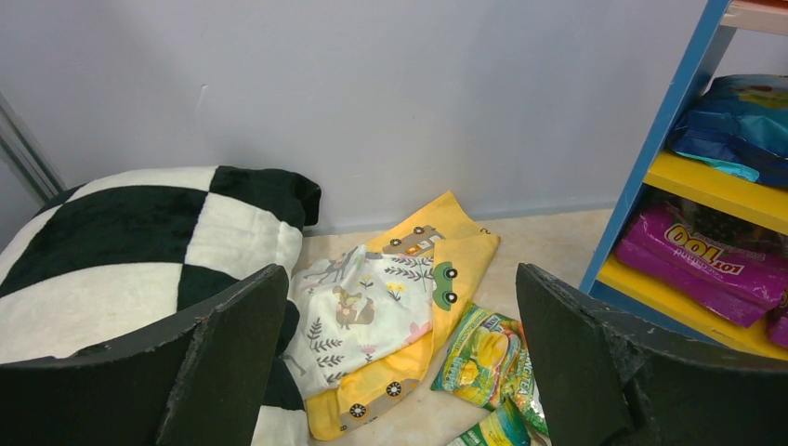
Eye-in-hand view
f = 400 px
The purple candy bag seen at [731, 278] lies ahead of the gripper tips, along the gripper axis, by 11.3 cm.
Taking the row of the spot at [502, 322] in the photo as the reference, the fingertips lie above it.
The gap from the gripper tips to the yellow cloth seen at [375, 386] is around 37.9 cm.
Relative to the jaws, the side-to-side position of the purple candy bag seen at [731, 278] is 30.1 cm right.
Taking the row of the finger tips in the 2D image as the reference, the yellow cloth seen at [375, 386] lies below it.
